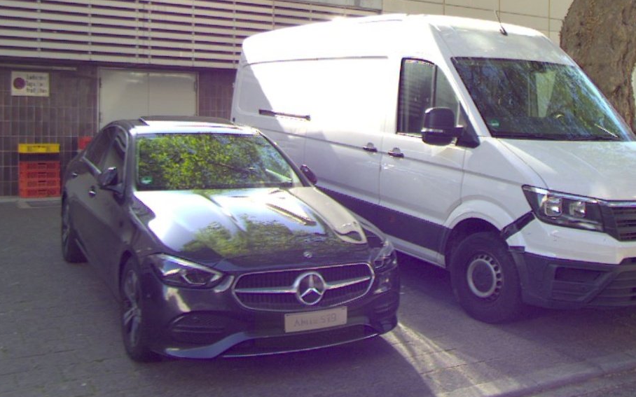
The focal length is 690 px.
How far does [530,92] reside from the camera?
744cm

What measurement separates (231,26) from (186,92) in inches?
72.7

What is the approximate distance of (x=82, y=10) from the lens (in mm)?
11224

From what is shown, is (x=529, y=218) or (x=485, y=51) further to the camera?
(x=485, y=51)

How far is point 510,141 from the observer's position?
535cm

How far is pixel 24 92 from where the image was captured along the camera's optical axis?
38.6 ft

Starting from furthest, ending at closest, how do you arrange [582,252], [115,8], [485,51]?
[115,8], [485,51], [582,252]

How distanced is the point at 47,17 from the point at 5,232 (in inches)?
194

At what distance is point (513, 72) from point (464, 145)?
208cm

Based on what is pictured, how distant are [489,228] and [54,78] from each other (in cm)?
907

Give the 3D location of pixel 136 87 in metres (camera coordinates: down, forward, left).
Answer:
(-1.99, 12.74, 3.38)

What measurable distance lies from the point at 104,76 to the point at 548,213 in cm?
951

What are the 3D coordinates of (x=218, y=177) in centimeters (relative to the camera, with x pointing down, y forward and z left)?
(-20, 659, 94)

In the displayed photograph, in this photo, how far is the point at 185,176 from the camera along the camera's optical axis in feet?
24.0

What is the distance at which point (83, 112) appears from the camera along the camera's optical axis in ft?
40.4

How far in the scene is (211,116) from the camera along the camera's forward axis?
44.4ft

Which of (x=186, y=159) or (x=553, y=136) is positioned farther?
(x=186, y=159)

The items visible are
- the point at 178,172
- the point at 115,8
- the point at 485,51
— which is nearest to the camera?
the point at 485,51

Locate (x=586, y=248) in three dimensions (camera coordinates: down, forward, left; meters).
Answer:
(0.33, 4.89, -1.89)

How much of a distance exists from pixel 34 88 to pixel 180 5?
287cm

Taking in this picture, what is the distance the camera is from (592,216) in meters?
5.07

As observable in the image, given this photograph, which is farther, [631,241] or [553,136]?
[553,136]

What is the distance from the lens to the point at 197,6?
40.2 feet
